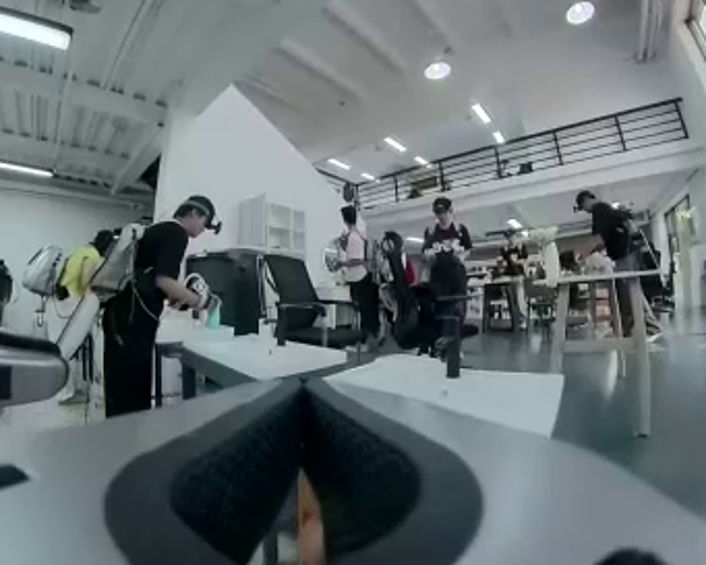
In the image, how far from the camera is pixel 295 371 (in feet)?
3.602

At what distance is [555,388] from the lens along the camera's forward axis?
76.6cm

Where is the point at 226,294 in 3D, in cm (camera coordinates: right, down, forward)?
(-101.8, 12.2, 241.7)

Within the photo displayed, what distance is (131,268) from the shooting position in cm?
131.0

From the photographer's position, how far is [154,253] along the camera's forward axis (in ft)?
4.546

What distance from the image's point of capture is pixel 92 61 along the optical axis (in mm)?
1703

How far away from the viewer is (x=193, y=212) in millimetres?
1676

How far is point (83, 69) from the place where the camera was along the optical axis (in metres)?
1.766

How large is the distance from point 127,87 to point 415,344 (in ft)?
11.614

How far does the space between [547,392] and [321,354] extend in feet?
2.820

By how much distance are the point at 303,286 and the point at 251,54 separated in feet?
5.816

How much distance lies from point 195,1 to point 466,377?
261.5 cm

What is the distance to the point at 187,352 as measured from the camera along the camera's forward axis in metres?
1.354

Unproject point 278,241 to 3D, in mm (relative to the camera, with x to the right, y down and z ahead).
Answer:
(-1075, -588, 4401)

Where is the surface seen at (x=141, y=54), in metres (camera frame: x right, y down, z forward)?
(-1.748, -1.887, 1.808)

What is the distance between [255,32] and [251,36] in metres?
0.050

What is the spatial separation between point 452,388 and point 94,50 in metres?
3.325

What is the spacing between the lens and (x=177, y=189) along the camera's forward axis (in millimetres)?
2515
